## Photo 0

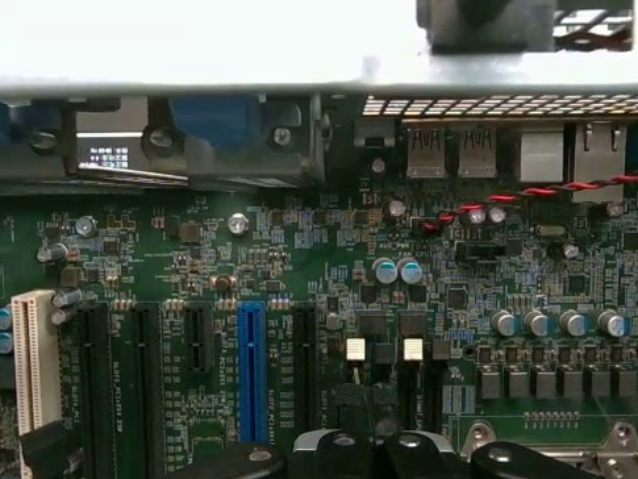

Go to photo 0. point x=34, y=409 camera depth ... 19.2 cm.
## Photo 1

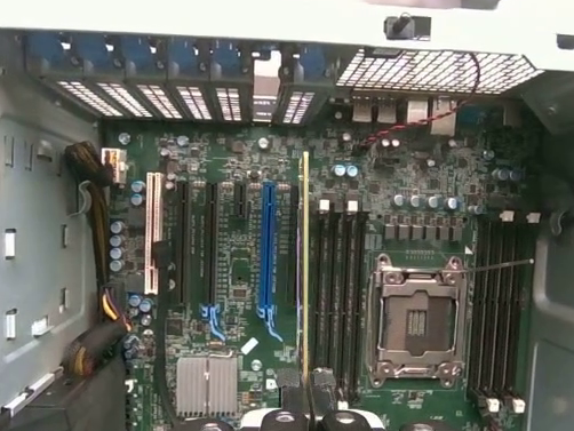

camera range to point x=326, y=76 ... 22.6 cm.
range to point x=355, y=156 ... 33.7 cm.
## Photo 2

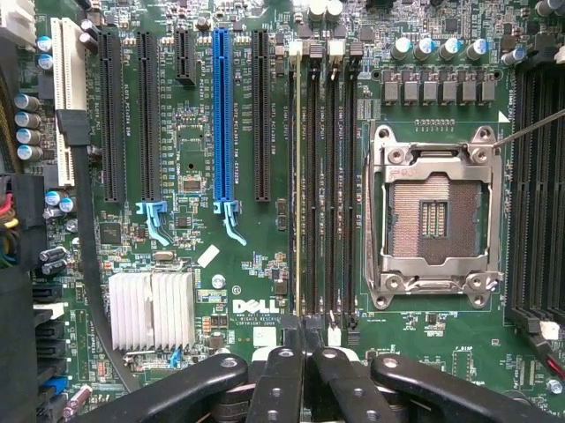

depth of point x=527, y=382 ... 20.4 cm.
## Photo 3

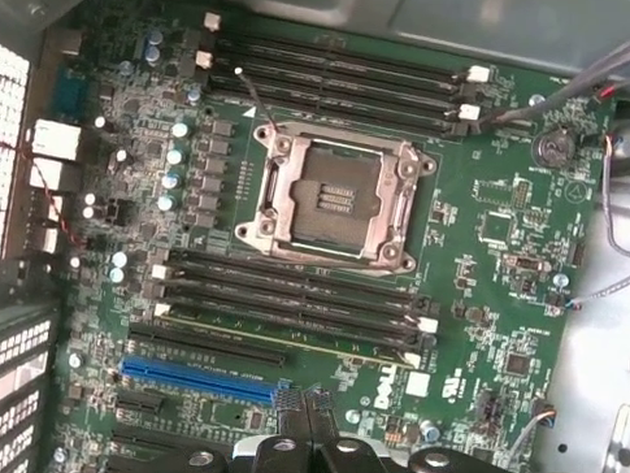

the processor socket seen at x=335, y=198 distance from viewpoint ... 29.1 cm.
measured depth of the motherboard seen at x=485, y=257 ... 29.9 cm.
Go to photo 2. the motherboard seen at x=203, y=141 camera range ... 19.4 cm.
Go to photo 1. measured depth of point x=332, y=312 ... 33.4 cm.
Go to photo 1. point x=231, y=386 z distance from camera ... 32.5 cm.
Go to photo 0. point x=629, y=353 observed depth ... 19.8 cm.
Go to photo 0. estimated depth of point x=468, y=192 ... 19.5 cm.
